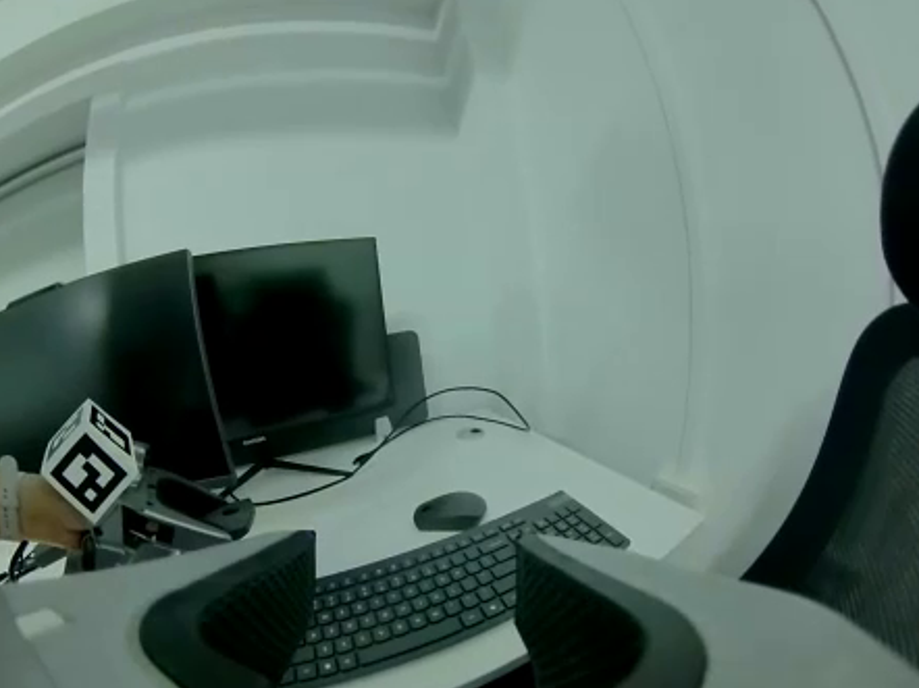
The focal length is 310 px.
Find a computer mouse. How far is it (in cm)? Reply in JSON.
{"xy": [452, 512], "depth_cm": 42.3}
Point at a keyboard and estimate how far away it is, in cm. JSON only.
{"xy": [402, 607], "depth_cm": 28.8}
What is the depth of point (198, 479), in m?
0.364
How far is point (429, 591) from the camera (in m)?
0.306
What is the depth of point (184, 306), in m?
0.343
